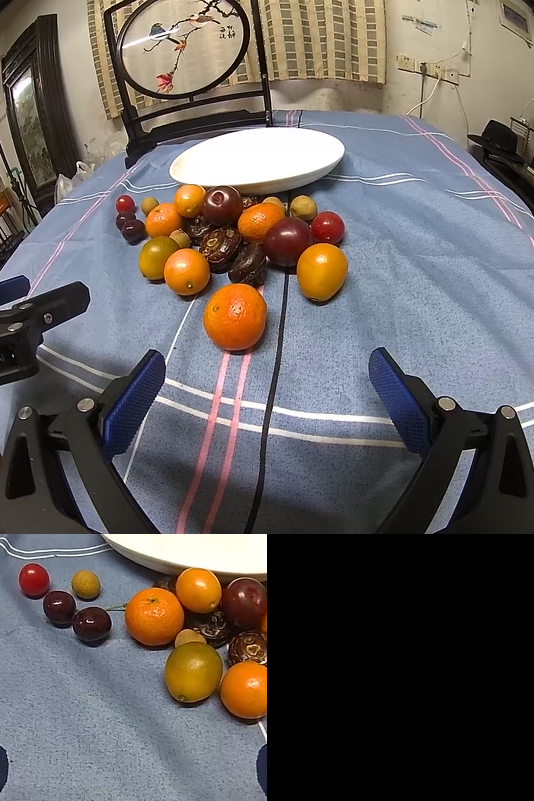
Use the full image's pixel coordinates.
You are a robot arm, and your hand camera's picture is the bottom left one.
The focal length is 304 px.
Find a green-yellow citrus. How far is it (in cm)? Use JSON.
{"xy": [192, 672], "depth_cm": 18.5}
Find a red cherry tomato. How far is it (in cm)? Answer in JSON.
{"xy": [34, 579], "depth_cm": 25.9}
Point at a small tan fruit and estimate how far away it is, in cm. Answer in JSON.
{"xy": [85, 584], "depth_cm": 26.0}
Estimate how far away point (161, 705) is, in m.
0.199
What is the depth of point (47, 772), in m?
0.165
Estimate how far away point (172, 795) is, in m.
0.159
